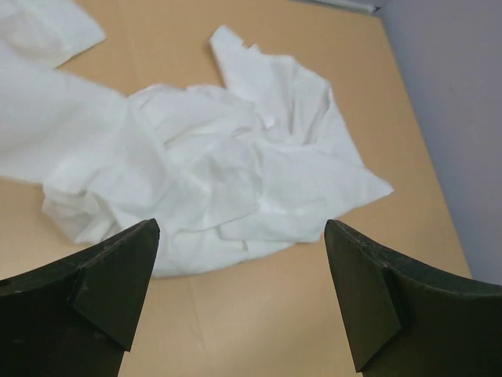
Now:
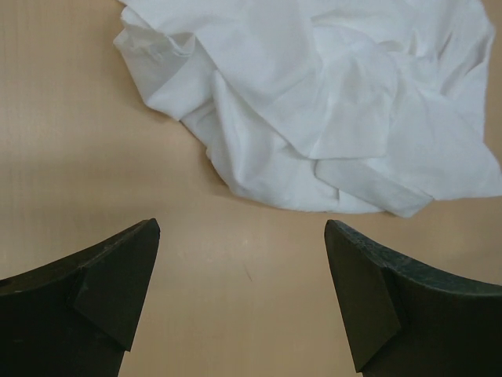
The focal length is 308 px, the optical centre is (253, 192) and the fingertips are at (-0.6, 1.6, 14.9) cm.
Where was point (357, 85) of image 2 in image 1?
[220, 170]
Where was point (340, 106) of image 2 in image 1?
[214, 188]
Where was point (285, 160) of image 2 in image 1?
[185, 239]
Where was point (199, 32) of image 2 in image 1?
[91, 185]
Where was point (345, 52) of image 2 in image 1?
[203, 152]
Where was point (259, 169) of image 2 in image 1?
[164, 252]
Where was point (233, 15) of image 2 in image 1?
[113, 164]
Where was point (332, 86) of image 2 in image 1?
[202, 179]
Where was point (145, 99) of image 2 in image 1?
[73, 240]
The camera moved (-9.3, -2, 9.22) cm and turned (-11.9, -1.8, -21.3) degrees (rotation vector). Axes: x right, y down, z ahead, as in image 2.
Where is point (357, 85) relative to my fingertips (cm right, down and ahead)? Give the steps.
Match in image 1: (220, 170)
Lens distortion: small
Corrected for the turn = (220, 170) rotated by (11.9, 1.8, 21.3) degrees = (251, 96)
Parallax in x = 251 - 357 = -106 px
Pixels from centre = 251 - 253 = -2 px
Depth = (focal length * move right - pixels from centre * move ahead) / parallax = (308 * (-9.3) - (-2) * 9.22) / (-106) = (-2864.4 - (-18.44)) / (-106) = -2845.96 / (-106) = 26.8 cm
Right of the camera = (x - centre x) * depth / focal length = (357 - 253) * 26.8 / 308 = 9.0 cm
Down from the camera = (y - centre y) * depth / focal length = (85 - 192) * 26.8 / 308 = -9.3 cm
Offset = (right, down, depth) - fingertips = (9.0, -9.3, 26.8) - (-0.6, 1.6, 14.9) = (9.6, -10.9, 11.9) cm
Is that point where the fingertips would close? no
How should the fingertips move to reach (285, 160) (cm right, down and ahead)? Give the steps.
Match in image 1: (185, 239)
Lens distortion: small
Corrected for the turn = (185, 239) rotated by (11.9, 1.8, 21.3) degrees = (194, 150)
Parallax in x = 194 - 285 = -91 px
Pixels from centre = 194 - 253 = -59 px
Depth = (focal length * move right - pixels from centre * move ahead) / parallax = (308 * (-9.3) - (-59) * 9.22) / (-91) = (-2864.4 - (-543.98)) / (-91) = -2320.42 / (-91) = 25.5 cm
Right of the camera = (x - centre x) * depth / focal length = (285 - 253) * 25.5 / 308 = 2.6 cm
Down from the camera = (y - centre y) * depth / focal length = (160 - 192) * 25.5 / 308 = -2.6 cm
Offset = (right, down, depth) - fingertips = (2.6, -2.6, 25.5) - (-0.6, 1.6, 14.9) = (3.2, -4.2, 10.6) cm
Is that point where the fingertips would close? no
